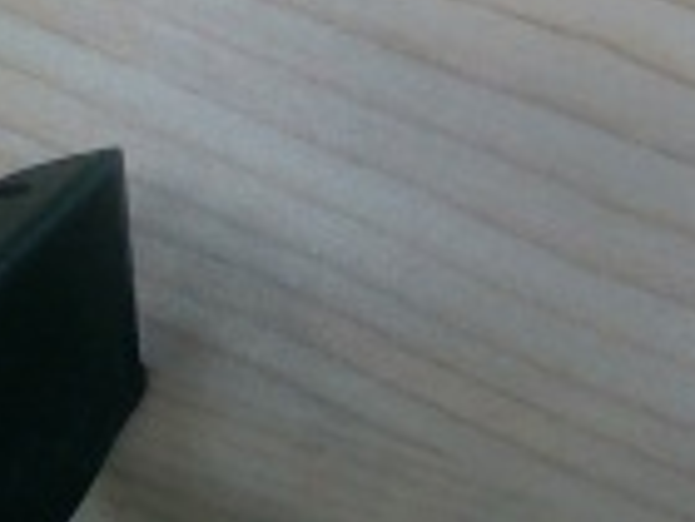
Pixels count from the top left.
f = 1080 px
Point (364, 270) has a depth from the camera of 4.2 inches.
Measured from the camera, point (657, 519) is 3.8 inches away.
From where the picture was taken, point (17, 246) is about 2.9 inches away.
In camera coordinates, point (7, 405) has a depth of 2.9 inches.
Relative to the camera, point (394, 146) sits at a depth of 4.4 inches.
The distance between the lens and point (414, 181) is 4.4 inches.
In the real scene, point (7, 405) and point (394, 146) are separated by 2.0 inches, point to point.
